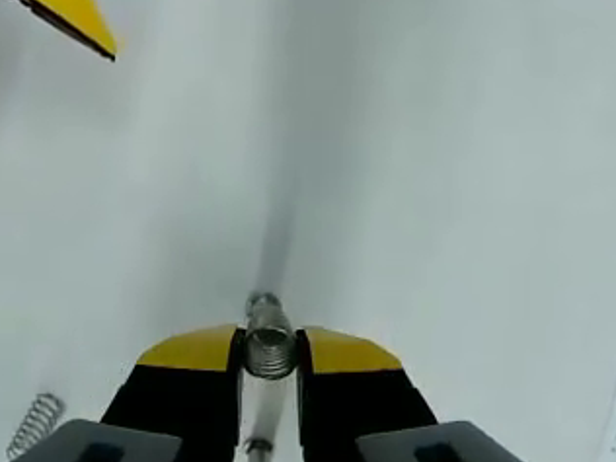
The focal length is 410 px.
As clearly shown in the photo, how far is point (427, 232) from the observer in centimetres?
21.6

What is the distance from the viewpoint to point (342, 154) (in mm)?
210

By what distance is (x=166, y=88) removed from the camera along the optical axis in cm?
19.6

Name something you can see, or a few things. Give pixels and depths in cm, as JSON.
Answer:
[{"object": "spring", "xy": [269, 351], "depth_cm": 12.0}]

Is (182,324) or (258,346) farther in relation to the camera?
(182,324)

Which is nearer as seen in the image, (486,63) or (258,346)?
(258,346)

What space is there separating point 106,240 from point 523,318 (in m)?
0.24

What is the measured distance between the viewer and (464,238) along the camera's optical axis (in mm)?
220

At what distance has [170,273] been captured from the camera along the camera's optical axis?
19.2 cm

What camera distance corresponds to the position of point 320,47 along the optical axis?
0.21 meters

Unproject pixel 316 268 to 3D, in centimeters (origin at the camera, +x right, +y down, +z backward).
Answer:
(0.5, 1.8, -20.5)

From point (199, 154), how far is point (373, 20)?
12.9 centimetres

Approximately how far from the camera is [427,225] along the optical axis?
217mm

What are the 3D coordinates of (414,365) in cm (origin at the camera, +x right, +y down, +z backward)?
(5.8, 7.4, -21.1)

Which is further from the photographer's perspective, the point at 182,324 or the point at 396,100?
the point at 396,100

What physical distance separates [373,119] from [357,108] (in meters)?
0.01

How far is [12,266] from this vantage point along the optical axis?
176mm

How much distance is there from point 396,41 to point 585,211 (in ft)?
0.57
